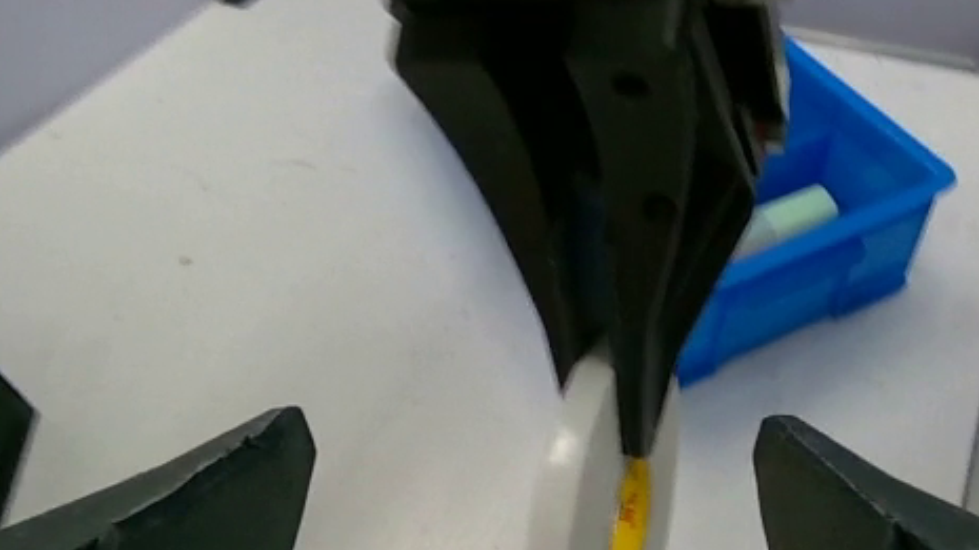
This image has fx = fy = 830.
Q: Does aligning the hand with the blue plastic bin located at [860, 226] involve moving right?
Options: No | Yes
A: Yes
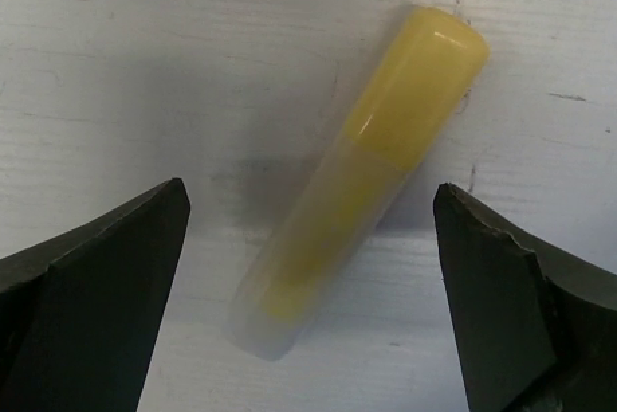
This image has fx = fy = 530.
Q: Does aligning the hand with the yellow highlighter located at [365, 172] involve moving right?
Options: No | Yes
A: Yes
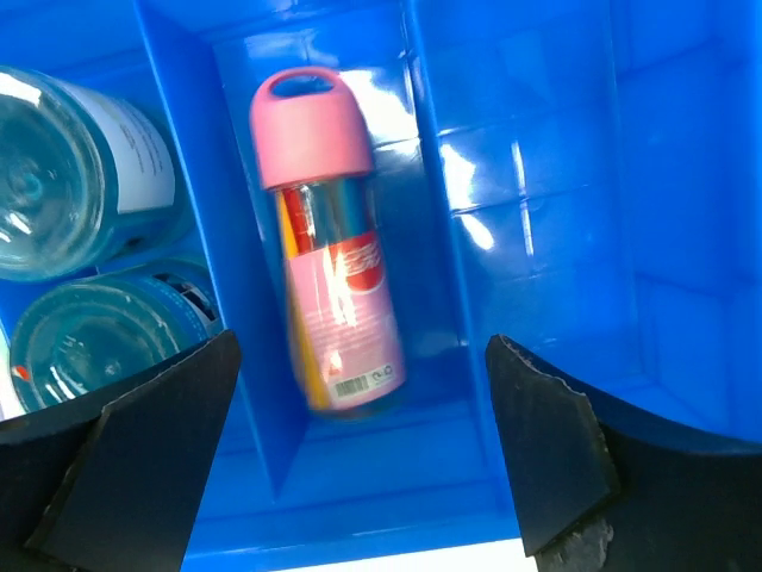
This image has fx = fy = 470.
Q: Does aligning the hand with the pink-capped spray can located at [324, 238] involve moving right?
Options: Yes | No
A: No
